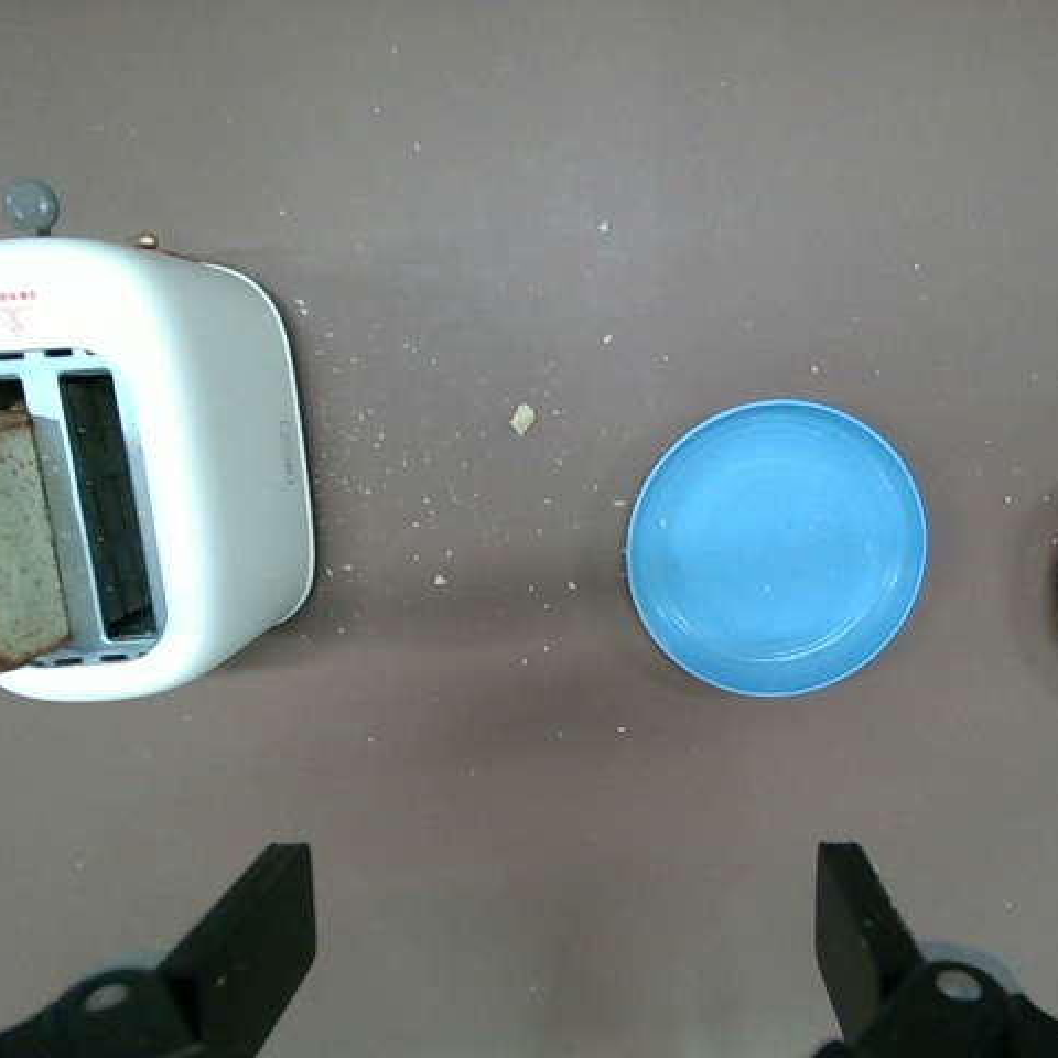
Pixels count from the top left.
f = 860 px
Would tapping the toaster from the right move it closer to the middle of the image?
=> no
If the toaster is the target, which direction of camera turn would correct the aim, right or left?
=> left
